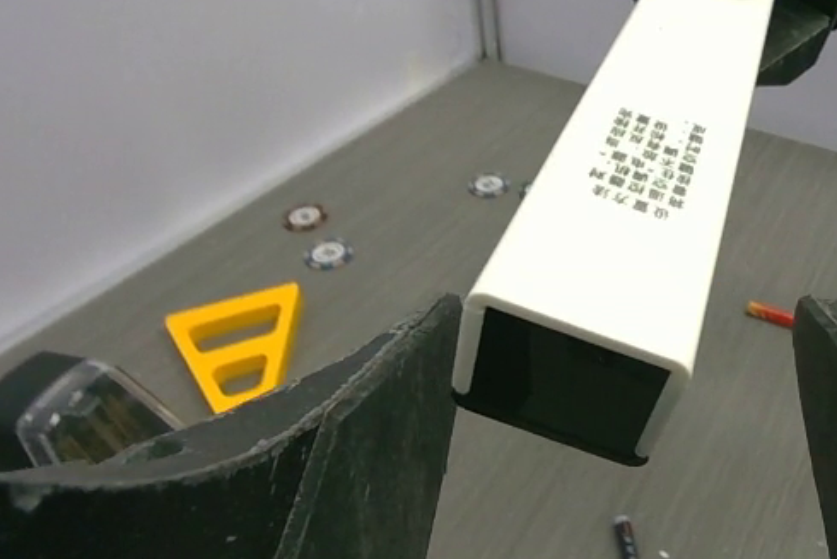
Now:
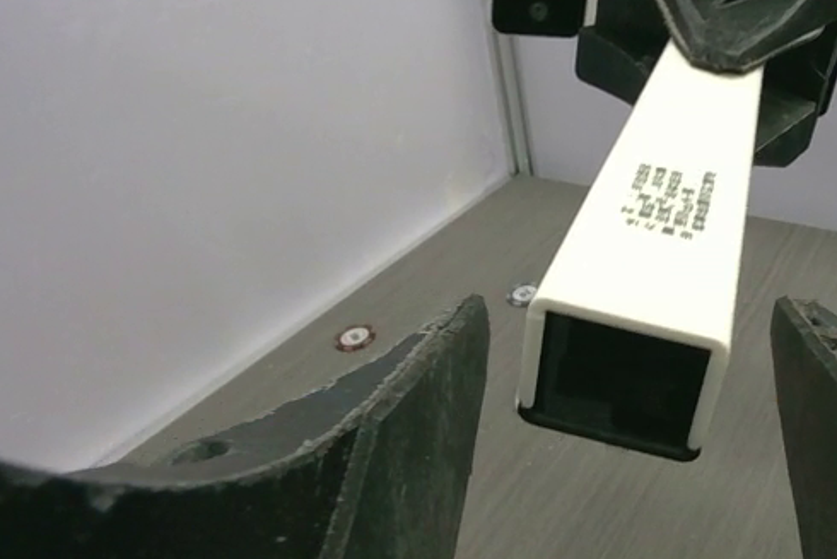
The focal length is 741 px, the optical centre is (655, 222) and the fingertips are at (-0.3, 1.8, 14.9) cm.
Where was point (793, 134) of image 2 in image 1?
[800, 52]
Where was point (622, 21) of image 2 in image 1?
out of view
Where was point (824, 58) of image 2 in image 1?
out of view
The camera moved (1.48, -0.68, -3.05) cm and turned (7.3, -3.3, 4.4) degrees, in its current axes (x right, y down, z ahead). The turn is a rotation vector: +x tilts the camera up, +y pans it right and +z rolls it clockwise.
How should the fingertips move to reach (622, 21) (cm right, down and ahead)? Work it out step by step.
Match in image 1: out of view, so can't triangulate
Estimated depth: about 29.6 cm
Right of the camera = (x - centre x) * depth / focal length = (622 - 655) * 29.6 / 741 = -1.3 cm
Down from the camera = (y - centre y) * depth / focal length = (21 - 222) * 29.6 / 741 = -8.0 cm
Offset = (right, down, depth) - fingertips = (-1.3, -8.0, 29.6) - (-0.3, 1.8, 14.9) = (-1.0, -9.8, 14.7) cm
Is that point where the fingertips would close? no
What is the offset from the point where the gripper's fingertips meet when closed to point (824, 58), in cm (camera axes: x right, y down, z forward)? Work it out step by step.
Match in image 1: out of view, so can't triangulate
Estimated depth: about 25.9 cm
Right of the camera = (x - centre x) * depth / focal length = (824 - 655) * 25.9 / 741 = 5.9 cm
Down from the camera = (y - centre y) * depth / focal length = (58 - 222) * 25.9 / 741 = -5.7 cm
Offset = (right, down, depth) - fingertips = (5.9, -5.7, 25.9) - (-0.3, 1.8, 14.9) = (6.2, -7.5, 11.0) cm
Is that point where the fingertips would close? no
